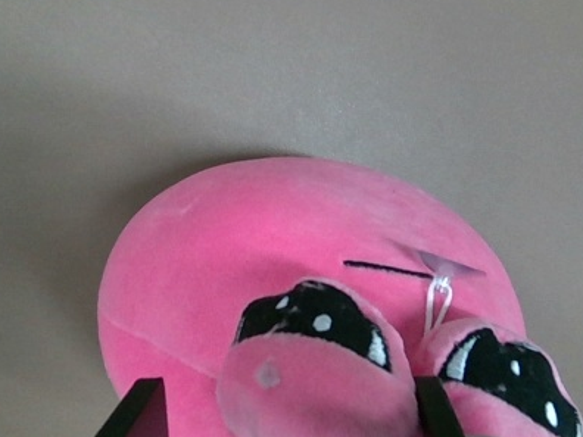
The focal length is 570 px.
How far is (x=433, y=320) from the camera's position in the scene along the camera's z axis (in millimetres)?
176

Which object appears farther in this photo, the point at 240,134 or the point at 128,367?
the point at 240,134

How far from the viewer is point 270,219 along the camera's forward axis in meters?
0.20

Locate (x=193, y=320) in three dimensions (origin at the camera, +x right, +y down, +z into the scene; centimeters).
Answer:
(-3.1, 3.3, 18.8)

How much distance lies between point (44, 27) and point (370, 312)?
210 millimetres

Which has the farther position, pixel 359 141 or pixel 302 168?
pixel 359 141

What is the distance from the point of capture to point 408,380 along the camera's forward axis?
0.461 ft

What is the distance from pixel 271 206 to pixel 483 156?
16.3 cm

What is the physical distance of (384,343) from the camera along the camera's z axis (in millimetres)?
143

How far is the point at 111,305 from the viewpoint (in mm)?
212

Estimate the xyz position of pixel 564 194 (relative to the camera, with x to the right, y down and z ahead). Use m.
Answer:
(0.161, -0.014, 0.326)

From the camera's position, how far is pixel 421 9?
0.963 feet

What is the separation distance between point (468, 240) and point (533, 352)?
137mm

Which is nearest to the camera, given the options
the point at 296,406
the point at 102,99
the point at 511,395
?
the point at 296,406

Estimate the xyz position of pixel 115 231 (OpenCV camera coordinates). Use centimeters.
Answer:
(-8.6, 0.6, 28.7)

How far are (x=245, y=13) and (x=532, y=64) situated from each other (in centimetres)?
16.2

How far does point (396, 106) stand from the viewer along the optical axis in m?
0.30

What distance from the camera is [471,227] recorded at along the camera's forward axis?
31.7 cm

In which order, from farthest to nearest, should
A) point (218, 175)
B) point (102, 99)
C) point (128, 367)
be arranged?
point (102, 99) → point (218, 175) → point (128, 367)

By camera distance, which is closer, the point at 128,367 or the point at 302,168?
the point at 128,367

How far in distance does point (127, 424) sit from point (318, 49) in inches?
8.27

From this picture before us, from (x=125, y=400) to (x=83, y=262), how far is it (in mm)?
156

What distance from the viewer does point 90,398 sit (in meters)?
0.30
